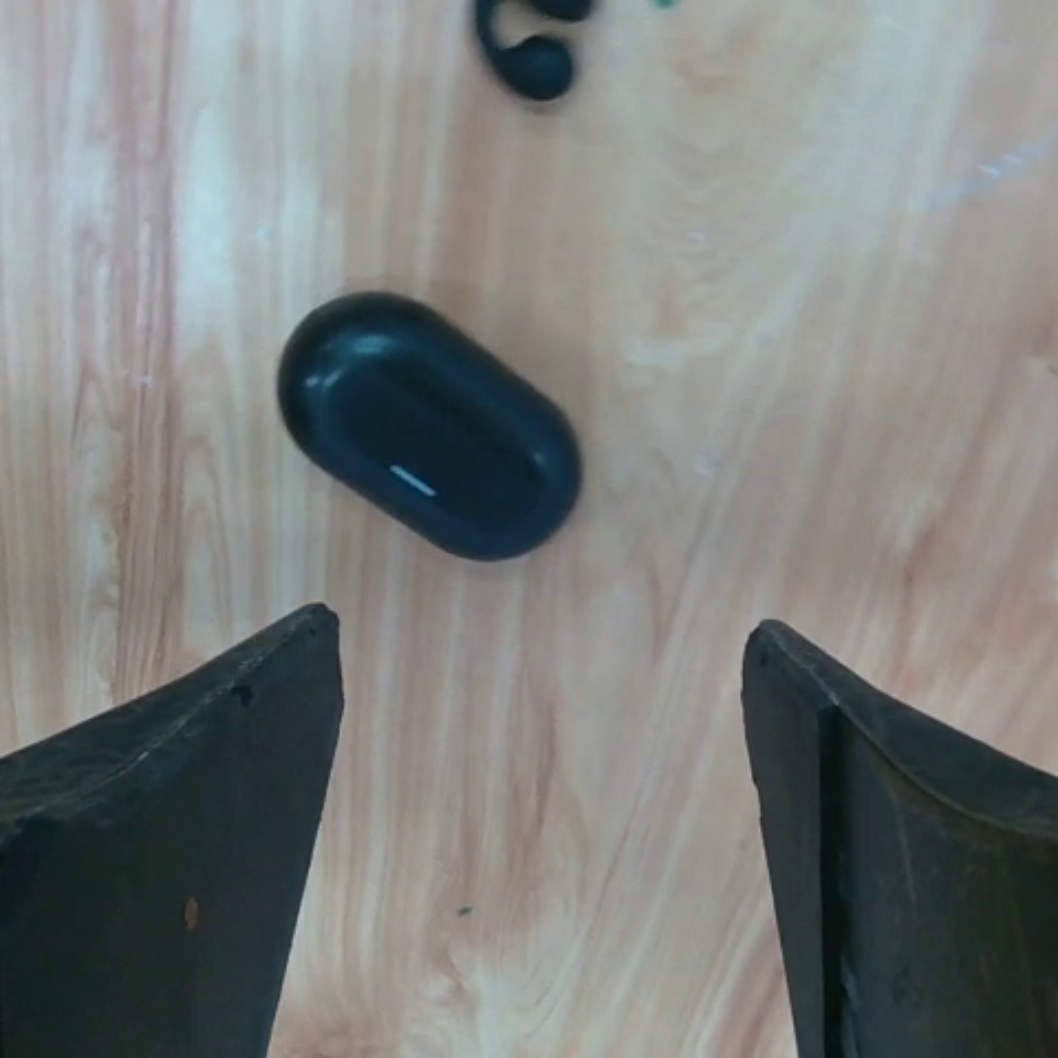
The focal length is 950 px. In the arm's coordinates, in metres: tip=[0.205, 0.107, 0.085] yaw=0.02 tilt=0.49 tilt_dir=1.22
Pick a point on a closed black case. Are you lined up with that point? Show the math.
Closed black case: pixel (430, 426)
Where the gripper would land: (504, 510)
Offset right in the picture ≈ -0.014 m
Offset up in the picture ≈ 0.019 m
Picture right, in the arm's axes = (cos(yaw), sin(yaw)) = (cos(0.02), sin(0.02)) = (1.000, 0.020)
Picture up, in the arm's axes = (-sin(yaw), cos(yaw)) = (-0.020, 1.000)
Move = offset right × picture right + offset up × picture up = -0.014 × (1.000, 0.020) + 0.019 × (-0.020, 1.000) = (-0.014, 0.019) m
New position = tip + move = (0.205, 0.107) + (-0.014, 0.019) = (0.191, 0.126) m
Distance to move = √((-0.014)² + 0.019²) = 0.024 m
Lined up (within 0.02 m)? 0.024 ≥ 0.02, so no
